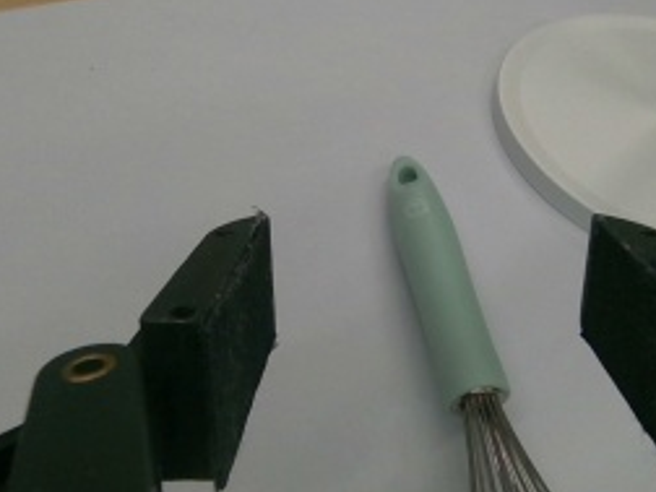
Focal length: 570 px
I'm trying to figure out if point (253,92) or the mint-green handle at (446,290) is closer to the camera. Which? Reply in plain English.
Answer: The mint-green handle at (446,290) sits closer.
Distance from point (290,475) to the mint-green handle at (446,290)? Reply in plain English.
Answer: That's roughly 3.2 in.
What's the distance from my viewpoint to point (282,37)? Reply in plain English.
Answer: 13.6 in or so.
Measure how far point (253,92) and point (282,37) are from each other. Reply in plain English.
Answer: About 2.2 in apart.
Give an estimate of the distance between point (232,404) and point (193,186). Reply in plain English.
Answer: Roughly 7.8 in in a straight line.
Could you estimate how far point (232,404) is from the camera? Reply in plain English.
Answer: 3.2 in, roughly.
